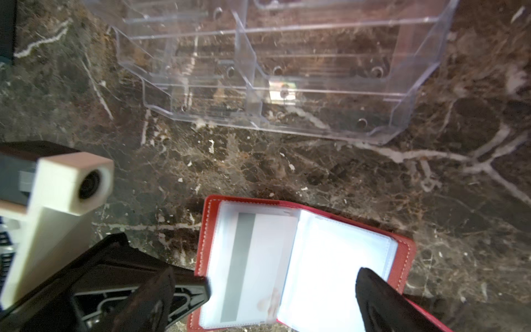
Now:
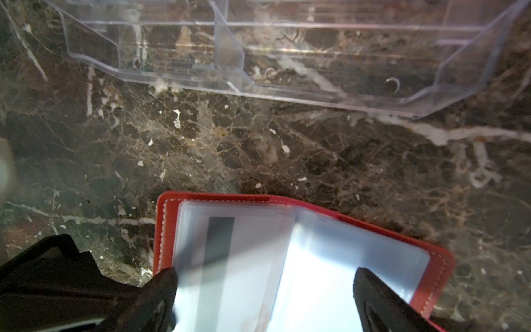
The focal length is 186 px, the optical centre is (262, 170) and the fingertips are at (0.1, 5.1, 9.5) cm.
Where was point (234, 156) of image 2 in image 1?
[254, 172]
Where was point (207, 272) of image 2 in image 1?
[234, 257]
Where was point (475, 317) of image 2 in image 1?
[440, 293]
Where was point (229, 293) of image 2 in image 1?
[249, 276]
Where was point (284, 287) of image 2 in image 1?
[292, 272]
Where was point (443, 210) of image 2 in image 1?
[406, 209]
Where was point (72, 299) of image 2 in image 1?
[142, 273]
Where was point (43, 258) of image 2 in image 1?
[113, 249]
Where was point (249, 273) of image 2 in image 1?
[264, 259]
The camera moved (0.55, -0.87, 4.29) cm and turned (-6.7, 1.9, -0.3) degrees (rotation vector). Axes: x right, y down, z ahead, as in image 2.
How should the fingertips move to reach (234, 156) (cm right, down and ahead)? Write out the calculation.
In image 1: (254, 172)
Lens distortion: small
Corrected for the turn = (254, 172) rotated by (6.7, -1.9, 0.3) degrees = (248, 150)
Parallax in x = 248 - 234 = 14 px
Pixels from centre = 248 - 262 = -14 px
Depth = (focal length * move right - pixels from centre * move ahead) / parallax = (186 * 0.55 - (-14) * 4.29) / 14 = (102.3 - (-60.06)) / 14 = 162.36 / 14 = 11.6 cm
Right of the camera = (x - centre x) * depth / focal length = (234 - 262) * 11.6 / 186 = -1.7 cm
Down from the camera = (y - centre y) * depth / focal length = (156 - 170) * 11.6 / 186 = -0.9 cm
Offset = (right, down, depth) - fingertips = (-1.7, -0.9, 11.6) - (0.1, 5.1, 9.5) = (-1.8, -6.0, 2.1) cm
Would closing now pinch that exact spot? no
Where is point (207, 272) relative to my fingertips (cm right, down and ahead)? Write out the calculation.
In image 1: (234, 257)
Lens distortion: small
Corrected for the turn = (234, 257) rotated by (6.7, -1.9, 0.3) degrees = (229, 232)
Parallax in y = 232 - 272 = -40 px
Pixels from centre = 232 - 170 = 62 px
Depth = (focal length * move down - pixels from centre * move ahead) / parallax = (186 * (-0.87) - 62 * 4.29) / (-40) = (-161.82 - 265.98) / (-40) = -427.8 / (-40) = 10.7 cm
Right of the camera: about -3.2 cm
Down from the camera: about 5.4 cm
Offset = (right, down, depth) - fingertips = (-3.2, 5.4, 10.7) - (0.1, 5.1, 9.5) = (-3.3, 0.3, 1.2) cm
Would closing now pinch that exact spot? maybe
